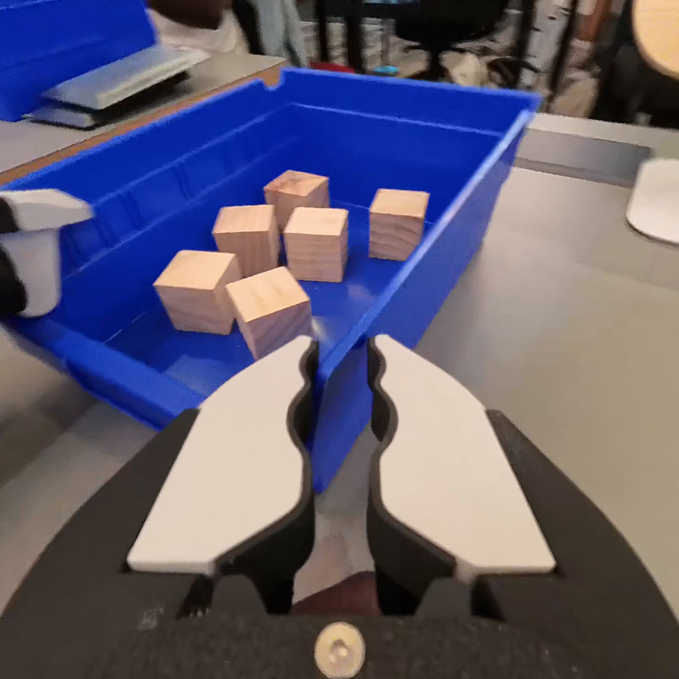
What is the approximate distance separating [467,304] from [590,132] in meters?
0.379

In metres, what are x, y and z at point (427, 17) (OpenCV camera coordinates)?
(0.455, -1.632, 2.217)

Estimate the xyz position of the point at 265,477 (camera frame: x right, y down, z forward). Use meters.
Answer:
(-0.014, 0.027, 0.075)

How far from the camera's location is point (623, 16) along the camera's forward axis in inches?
49.83

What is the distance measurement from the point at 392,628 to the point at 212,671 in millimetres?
22

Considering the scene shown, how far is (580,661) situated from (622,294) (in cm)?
30.7

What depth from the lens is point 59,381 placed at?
0.835 ft

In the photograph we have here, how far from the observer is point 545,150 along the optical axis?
0.479m

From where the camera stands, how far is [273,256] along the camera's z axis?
311 millimetres

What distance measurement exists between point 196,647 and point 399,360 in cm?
8.0

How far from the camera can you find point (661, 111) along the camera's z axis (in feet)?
4.062

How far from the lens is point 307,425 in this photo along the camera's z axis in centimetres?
10.3

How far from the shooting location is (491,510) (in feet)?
0.225

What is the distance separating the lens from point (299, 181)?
0.348 metres

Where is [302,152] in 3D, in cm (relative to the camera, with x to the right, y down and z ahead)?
(-3.5, -17.2, 39.5)

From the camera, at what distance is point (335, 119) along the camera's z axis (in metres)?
0.362
